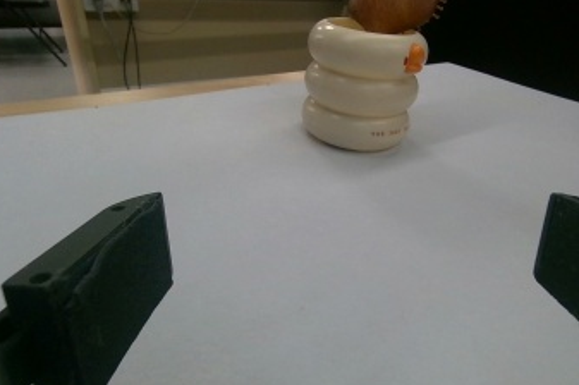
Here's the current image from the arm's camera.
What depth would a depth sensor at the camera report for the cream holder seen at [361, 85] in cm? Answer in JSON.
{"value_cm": 30.4}
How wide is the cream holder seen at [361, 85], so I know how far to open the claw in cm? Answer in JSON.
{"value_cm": 9.5}
